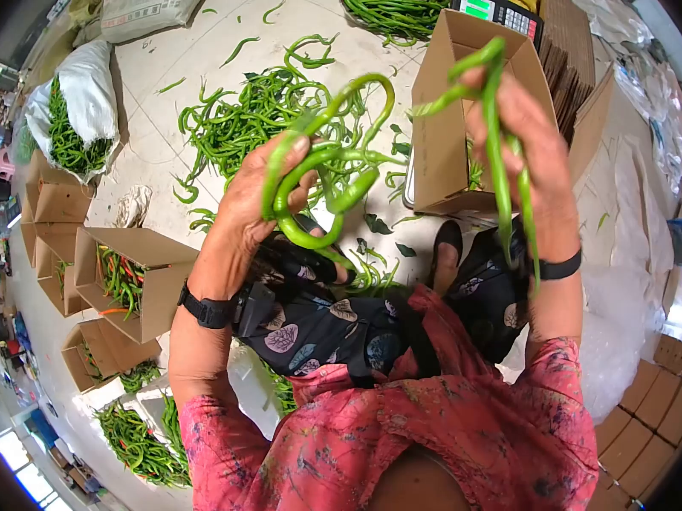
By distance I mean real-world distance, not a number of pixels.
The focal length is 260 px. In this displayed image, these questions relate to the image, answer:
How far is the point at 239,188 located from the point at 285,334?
0.757 feet

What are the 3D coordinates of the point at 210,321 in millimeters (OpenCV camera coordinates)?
(-141, 73, 254)

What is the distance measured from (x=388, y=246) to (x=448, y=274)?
190 mm

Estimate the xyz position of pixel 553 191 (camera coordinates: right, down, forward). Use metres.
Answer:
(0.174, -0.049, 0.158)

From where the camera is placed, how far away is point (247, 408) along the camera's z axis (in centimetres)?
57.1

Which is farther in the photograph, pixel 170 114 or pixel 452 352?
pixel 170 114

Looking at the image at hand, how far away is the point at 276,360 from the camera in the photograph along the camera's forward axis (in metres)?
0.40

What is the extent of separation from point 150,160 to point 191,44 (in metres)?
0.57

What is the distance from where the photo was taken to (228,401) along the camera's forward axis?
26.7cm

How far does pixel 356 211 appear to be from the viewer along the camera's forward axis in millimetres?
725

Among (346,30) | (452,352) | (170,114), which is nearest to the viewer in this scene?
(452,352)

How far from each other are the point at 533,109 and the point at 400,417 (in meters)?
0.29

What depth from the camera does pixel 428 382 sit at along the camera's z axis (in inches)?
11.19

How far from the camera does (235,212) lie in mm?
230

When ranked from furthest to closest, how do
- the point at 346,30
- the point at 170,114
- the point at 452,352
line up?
1. the point at 170,114
2. the point at 346,30
3. the point at 452,352

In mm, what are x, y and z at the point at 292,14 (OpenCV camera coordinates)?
(-192, -930, 678)

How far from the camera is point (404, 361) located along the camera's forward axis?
0.35 metres

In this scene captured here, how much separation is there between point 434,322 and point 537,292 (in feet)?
0.66

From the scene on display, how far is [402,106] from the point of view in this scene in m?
0.69

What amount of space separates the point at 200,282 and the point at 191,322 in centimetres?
4.9

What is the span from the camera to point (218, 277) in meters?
0.25

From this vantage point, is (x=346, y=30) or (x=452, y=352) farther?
(x=346, y=30)
